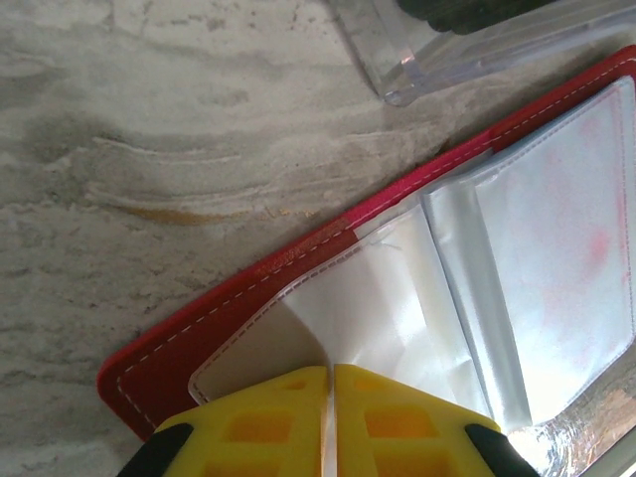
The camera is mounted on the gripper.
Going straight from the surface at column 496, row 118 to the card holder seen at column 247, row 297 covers eight centimetres.
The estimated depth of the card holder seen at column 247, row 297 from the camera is eight centimetres.
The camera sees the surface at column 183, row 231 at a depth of seven centimetres.
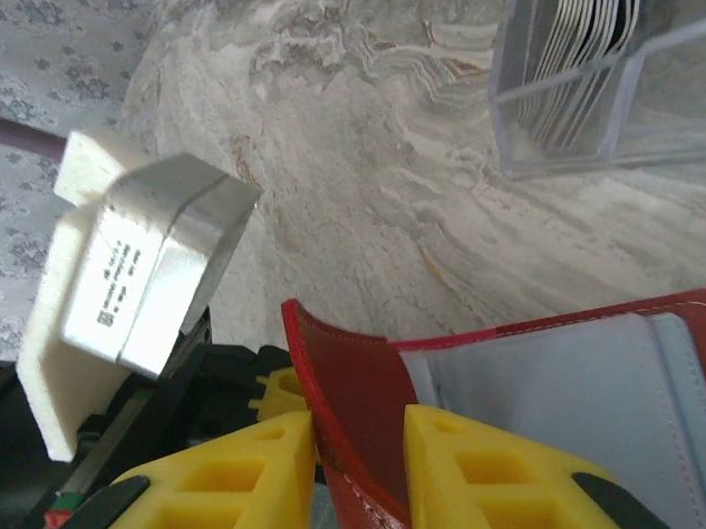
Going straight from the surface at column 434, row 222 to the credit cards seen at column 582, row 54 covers nine centimetres.
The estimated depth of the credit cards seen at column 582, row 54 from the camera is nine centimetres.
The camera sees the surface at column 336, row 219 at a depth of twenty-one centimetres.
